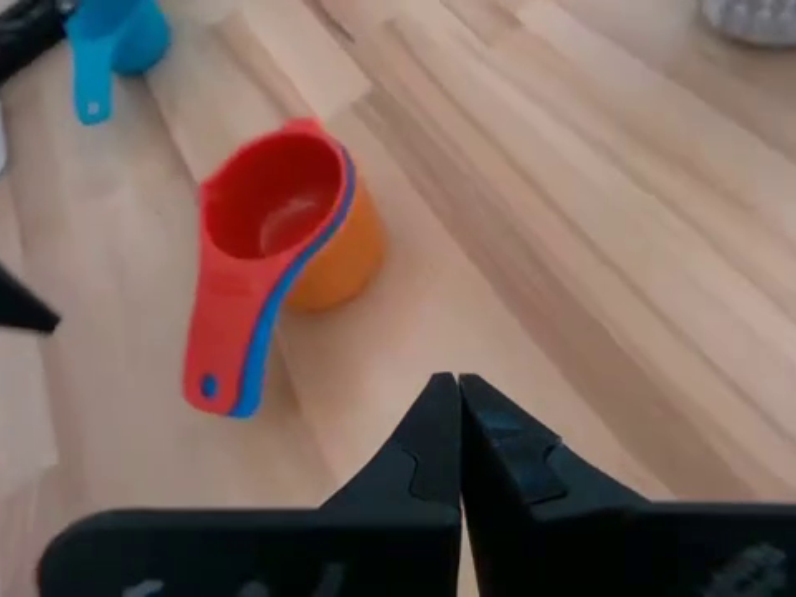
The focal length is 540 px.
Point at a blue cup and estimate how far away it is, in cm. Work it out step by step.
Position in the image: (116, 27)
Endpoints: (73, 64), (163, 53)
Apparent span = sqrt((163 - 73)**2 + (64 - 53)**2) = 91 px
Real span ~ 6.8 cm
Distance from the camera = focal length * real span / apparent span = 540 * 6.8 / 91 = 40.4 cm
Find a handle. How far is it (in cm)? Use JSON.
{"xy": [93, 50], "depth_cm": 40.7}
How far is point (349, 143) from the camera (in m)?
0.336
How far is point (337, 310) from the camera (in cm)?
28.5
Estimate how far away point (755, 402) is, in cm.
20.8
